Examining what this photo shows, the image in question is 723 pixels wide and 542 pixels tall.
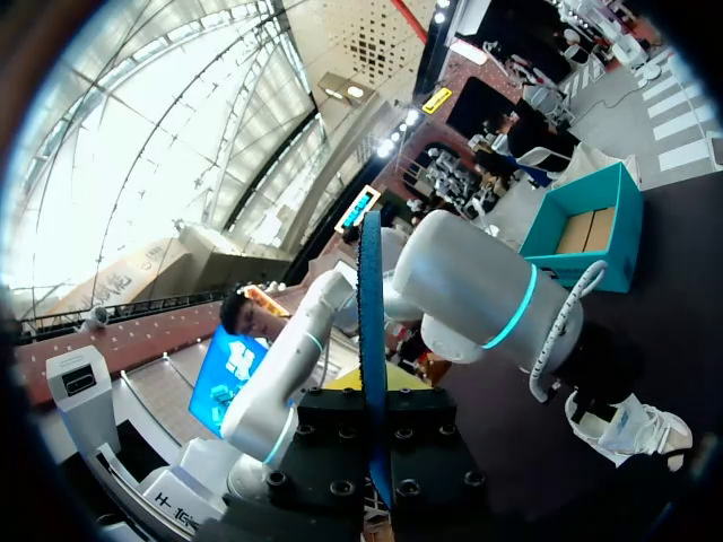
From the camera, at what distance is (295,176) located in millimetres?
5925

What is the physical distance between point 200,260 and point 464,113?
22.554 ft

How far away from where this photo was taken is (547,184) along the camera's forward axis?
7.843 ft

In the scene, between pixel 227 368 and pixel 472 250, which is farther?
pixel 227 368

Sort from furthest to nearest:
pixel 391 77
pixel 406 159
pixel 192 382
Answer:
pixel 406 159, pixel 391 77, pixel 192 382

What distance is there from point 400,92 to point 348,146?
2.088 m

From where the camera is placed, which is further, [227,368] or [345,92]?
[345,92]

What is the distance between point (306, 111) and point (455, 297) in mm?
6754

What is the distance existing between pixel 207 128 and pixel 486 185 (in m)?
5.698

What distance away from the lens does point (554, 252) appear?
65.5 cm

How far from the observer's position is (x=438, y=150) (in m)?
4.382

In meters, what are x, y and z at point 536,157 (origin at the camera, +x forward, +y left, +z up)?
(1.465, -1.307, 0.998)

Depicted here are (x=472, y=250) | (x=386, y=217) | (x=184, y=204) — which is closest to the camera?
(x=472, y=250)

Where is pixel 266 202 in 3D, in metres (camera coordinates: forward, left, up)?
(5.558, 2.955, 1.982)

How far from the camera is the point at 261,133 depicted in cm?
421.6

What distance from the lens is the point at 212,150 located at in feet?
11.204

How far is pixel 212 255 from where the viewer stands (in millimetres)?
4104

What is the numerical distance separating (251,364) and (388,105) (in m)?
6.535

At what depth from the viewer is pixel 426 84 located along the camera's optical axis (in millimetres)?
4520

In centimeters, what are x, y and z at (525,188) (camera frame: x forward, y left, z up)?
(310.1, -237.5, 144.7)

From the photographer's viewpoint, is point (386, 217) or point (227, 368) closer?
point (227, 368)

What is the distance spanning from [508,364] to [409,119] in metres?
6.622

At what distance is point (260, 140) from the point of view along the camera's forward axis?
433.2 centimetres
